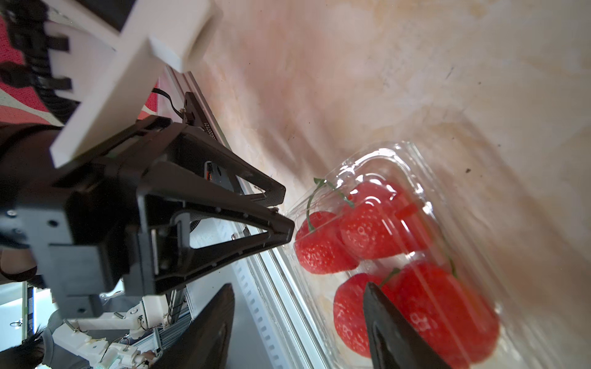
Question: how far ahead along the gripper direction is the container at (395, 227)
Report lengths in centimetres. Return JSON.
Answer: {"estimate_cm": 2}

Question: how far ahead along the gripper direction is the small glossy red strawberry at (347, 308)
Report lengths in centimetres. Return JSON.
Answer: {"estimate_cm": 1}

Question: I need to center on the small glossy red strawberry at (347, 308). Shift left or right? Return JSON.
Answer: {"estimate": "right"}

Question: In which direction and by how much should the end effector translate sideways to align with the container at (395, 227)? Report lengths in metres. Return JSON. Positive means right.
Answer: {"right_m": 0.05}

